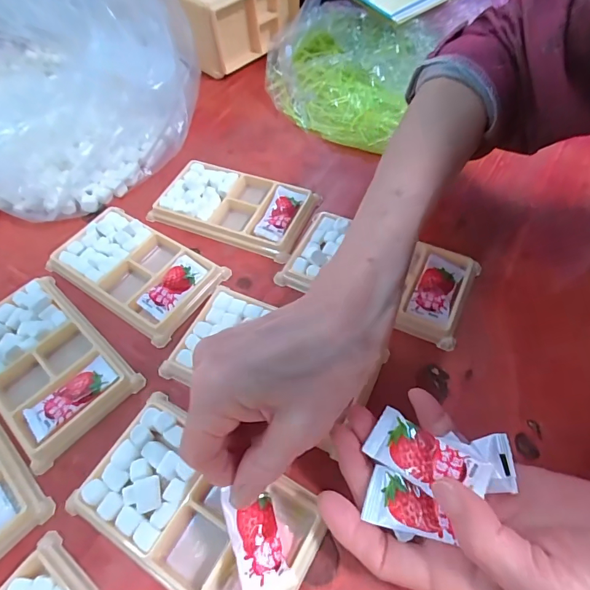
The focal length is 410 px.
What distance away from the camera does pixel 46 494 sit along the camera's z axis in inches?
9.52

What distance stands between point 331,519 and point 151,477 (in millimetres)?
106

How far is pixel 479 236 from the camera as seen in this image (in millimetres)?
330

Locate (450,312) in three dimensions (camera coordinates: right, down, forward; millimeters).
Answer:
(109, 12, 285)

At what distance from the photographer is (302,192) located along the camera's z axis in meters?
0.360

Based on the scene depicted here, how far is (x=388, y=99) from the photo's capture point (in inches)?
15.81

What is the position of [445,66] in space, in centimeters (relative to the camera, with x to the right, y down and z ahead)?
(9.2, -14.0, 24.9)

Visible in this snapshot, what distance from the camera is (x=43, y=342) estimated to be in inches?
11.33

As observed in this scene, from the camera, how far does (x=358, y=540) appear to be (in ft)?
0.637

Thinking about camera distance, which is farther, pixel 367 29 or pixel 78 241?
pixel 367 29

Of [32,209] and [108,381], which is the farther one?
[32,209]

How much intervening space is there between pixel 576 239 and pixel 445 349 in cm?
15.6

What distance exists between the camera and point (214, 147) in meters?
0.417

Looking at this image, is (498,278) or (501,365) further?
(498,278)

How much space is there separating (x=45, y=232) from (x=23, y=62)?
301mm

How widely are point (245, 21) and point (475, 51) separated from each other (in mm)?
320

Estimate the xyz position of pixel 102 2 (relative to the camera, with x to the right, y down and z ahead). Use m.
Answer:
(-0.192, -0.292, 0.406)

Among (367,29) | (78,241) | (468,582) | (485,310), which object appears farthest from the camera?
(367,29)

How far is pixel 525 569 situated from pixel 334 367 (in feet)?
0.345

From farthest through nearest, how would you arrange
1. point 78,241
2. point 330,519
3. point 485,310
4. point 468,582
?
point 78,241 → point 485,310 → point 330,519 → point 468,582

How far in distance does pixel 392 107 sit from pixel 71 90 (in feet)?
0.958

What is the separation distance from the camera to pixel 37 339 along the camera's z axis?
289 mm

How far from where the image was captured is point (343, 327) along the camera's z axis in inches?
7.05
